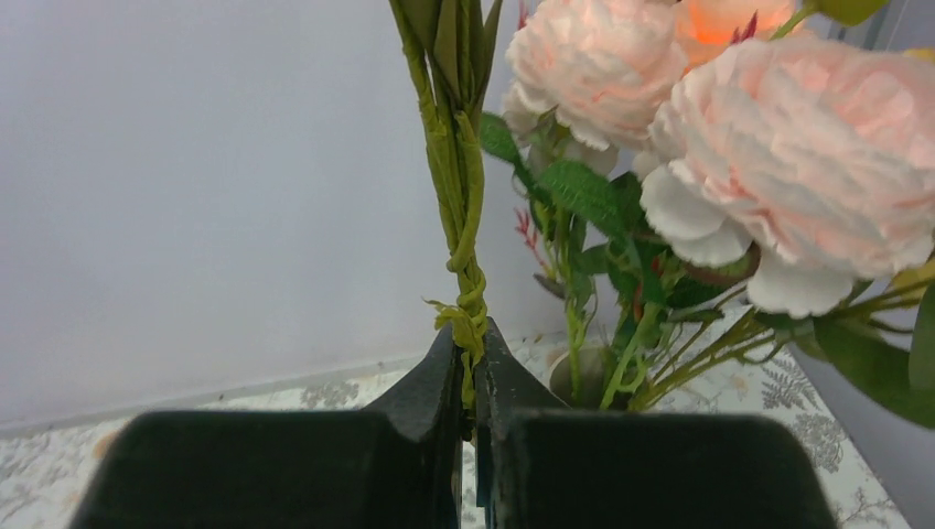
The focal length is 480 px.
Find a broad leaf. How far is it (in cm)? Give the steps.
Pixel: (871, 363)
Edges: (862, 391), (892, 346)
Apparent size = √((892 − 862)² + (391 − 346)²) = 54 px
Physical size ≈ 1.6 cm
Distance from the camera = focal length × physical size / apparent size = 480 × 1.6 / 54 = 14.2 cm
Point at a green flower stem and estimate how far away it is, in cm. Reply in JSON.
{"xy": [651, 313], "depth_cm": 23.3}
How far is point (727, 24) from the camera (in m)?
0.204
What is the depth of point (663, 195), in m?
0.143
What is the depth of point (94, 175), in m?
0.425
